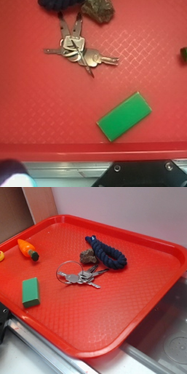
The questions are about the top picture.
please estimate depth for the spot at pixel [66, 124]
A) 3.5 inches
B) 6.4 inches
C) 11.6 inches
C
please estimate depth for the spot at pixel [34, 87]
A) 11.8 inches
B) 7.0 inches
A
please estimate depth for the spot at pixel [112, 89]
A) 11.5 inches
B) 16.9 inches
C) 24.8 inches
A
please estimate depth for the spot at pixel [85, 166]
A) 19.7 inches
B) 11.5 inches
B
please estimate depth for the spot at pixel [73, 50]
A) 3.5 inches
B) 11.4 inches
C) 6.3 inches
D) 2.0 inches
B
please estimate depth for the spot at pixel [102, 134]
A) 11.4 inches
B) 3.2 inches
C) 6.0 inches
A
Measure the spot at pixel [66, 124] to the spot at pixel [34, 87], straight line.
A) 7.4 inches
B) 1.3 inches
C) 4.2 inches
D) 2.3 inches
D
